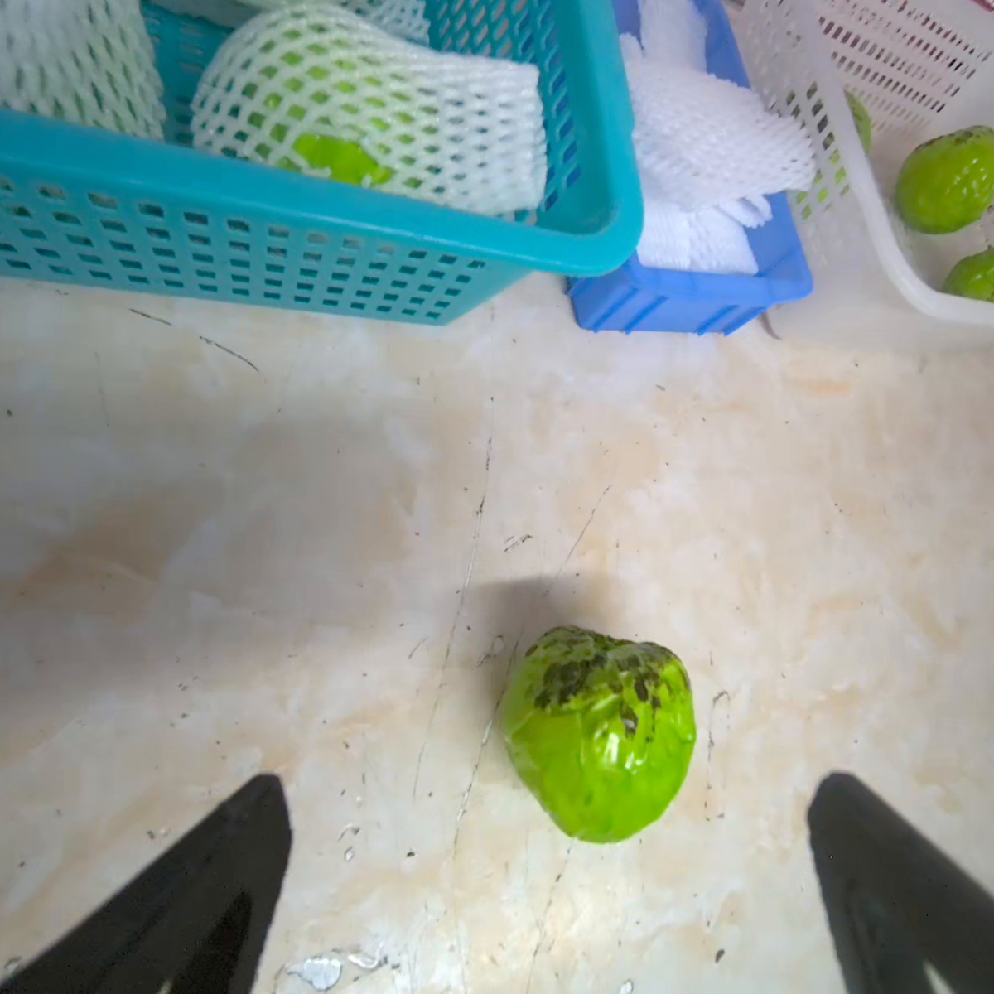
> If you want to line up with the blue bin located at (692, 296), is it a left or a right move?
right
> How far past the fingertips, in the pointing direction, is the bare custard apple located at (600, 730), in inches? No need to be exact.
The bare custard apple located at (600, 730): 3 in.
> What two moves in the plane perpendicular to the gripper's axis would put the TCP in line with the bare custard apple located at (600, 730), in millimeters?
Go 17 mm right and 58 mm down.
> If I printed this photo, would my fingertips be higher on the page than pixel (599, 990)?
Yes.
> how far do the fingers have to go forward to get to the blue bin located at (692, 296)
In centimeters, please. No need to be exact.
Around 22 cm forward.
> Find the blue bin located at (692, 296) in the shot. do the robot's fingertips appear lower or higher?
In the shot, the robot's fingertips appear lower than the blue bin located at (692, 296).
